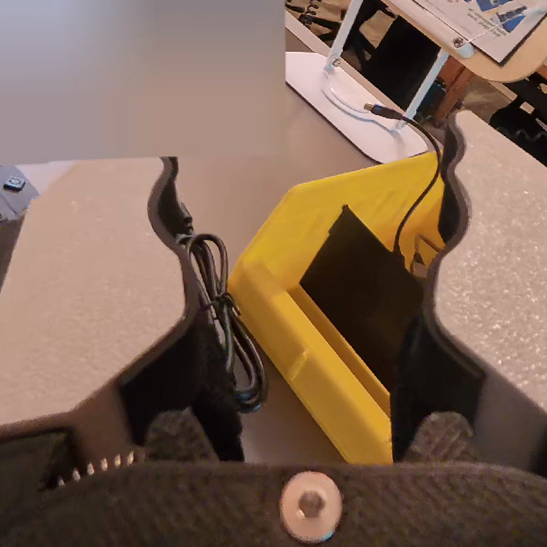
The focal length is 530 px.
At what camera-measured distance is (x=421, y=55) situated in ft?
6.785

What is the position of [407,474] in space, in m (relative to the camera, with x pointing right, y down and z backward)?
(0.014, 0.019, -0.059)

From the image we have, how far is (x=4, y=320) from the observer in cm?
7.9

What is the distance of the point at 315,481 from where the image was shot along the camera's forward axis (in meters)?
0.059

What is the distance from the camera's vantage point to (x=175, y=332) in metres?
0.076

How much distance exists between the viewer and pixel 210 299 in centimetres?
33.6

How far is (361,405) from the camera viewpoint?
0.285 m

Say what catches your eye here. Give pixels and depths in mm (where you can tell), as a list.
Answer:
- coiled black cable (226, 311)
- yellow bin (294, 318): 303 mm
- white stand (342, 108): 639 mm
- black divider (362, 284): 364 mm

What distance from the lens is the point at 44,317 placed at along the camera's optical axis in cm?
7.9

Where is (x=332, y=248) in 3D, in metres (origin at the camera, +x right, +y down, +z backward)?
(0.043, -0.023, -0.372)

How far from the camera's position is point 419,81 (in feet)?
7.046
